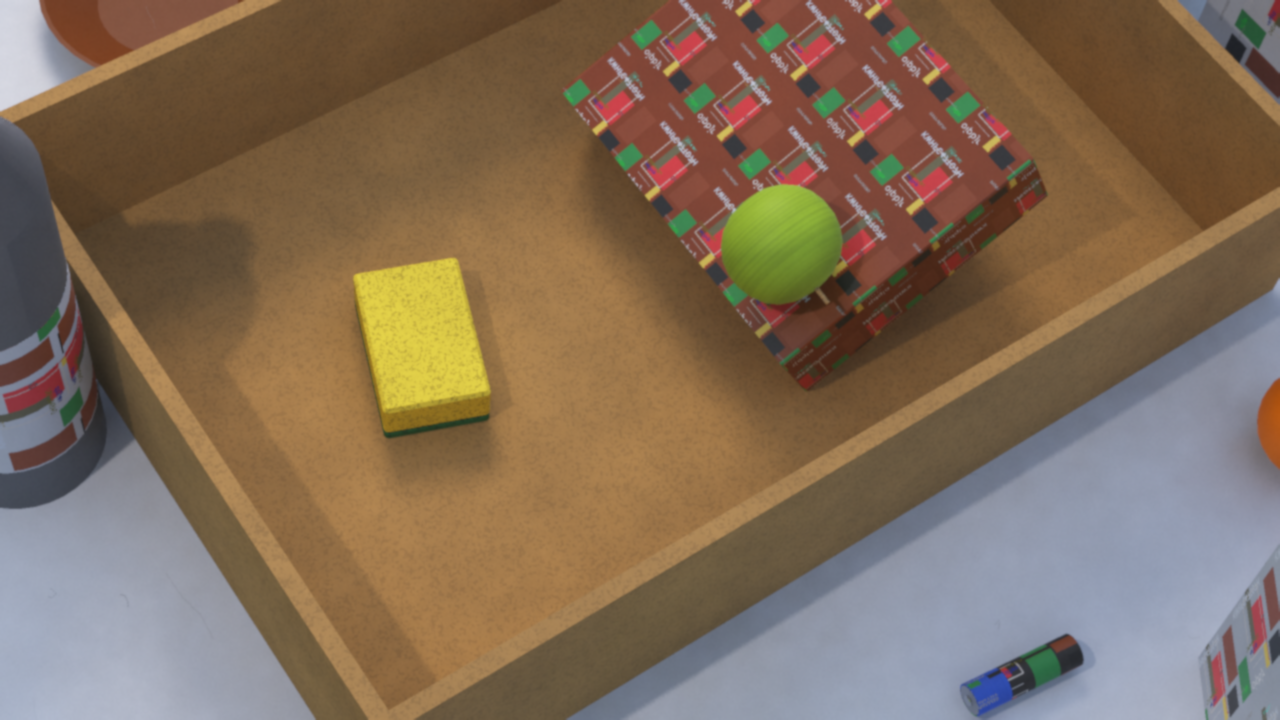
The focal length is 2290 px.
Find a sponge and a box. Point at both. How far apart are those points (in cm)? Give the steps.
Sponge: at (421, 348), depth: about 123.3 cm
Box: at (821, 131), depth: about 124.7 cm
Offset in the image plane: about 24.6 cm
Depth offset = 124.7 - 123.3 = 1.4 cm
Straight-line distance = sqrt(offset in the image plane^2 + depth offset^2) = sqrt(24.6^2 + 1.4^2) = 24.6 cm
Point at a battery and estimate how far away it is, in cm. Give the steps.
Location: (1021, 674)
Edges: (964, 702), (1079, 646)
Size in the image = sqrt((1079 - 964)^2 + (702 - 646)^2) = 128 px
Real size: about 6.8 cm
Depth = focal length * real size / size in the image = 2290 * 6.8 / 128 = 121.7 cm
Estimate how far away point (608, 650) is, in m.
1.122
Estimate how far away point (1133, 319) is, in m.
1.217
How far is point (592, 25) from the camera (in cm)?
139.4
